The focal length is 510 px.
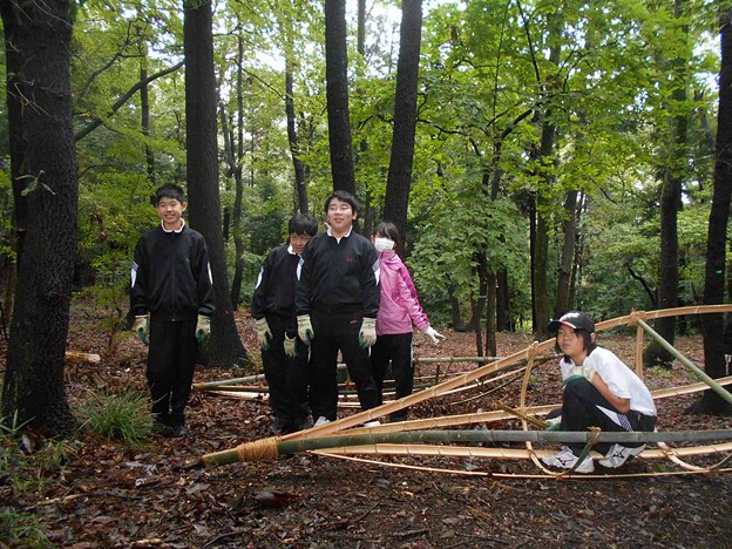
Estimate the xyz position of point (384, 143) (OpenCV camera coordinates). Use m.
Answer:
(0.33, -2.39, 9.23)

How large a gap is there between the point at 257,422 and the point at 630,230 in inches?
754

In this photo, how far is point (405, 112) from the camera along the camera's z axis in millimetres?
6645

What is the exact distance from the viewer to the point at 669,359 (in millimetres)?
9781

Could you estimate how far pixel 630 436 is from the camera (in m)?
3.44

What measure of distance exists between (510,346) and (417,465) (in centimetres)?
1110

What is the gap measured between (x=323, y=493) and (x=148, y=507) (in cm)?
107

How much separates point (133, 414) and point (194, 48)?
5.25 metres

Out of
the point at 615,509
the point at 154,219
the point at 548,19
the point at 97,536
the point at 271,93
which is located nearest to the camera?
the point at 97,536

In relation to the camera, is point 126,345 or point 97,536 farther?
point 126,345

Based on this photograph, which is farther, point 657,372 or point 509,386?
point 657,372

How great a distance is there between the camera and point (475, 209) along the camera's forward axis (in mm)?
7102

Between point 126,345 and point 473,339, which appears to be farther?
point 473,339

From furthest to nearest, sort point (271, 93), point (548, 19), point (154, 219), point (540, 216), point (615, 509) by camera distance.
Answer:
point (271, 93) > point (540, 216) > point (154, 219) > point (548, 19) > point (615, 509)

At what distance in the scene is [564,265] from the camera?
51.7ft

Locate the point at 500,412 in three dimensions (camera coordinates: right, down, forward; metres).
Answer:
(1.19, 1.22, 4.47)

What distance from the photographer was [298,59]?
37.1 feet

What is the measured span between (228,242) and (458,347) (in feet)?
50.6

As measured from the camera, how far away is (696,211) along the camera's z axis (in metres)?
16.6

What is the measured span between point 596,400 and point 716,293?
285cm

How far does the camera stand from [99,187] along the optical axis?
895cm

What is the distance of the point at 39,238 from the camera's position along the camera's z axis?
3.64 metres

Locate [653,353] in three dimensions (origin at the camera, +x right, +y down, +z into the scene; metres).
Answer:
(5.62, 1.54, 9.88)
